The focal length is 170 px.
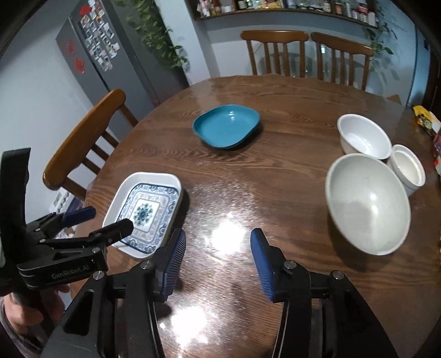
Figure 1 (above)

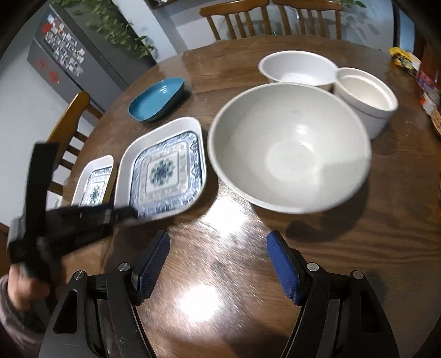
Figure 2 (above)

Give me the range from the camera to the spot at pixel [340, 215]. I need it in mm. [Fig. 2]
127 millimetres
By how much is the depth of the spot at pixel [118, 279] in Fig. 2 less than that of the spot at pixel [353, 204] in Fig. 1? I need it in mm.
123 millimetres
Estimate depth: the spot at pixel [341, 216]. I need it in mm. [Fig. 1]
186 millimetres
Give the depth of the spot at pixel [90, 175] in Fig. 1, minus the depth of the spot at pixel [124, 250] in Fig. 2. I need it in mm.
1114 millimetres
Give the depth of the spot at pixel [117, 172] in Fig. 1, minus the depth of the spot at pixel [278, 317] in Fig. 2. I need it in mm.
253 millimetres
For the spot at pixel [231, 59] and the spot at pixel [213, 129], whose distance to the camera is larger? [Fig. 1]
the spot at pixel [231, 59]
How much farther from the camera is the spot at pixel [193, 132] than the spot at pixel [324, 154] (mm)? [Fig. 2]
89 millimetres
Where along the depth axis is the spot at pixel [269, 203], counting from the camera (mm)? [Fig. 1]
229 millimetres
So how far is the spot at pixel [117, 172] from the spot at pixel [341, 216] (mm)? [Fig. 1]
459 millimetres
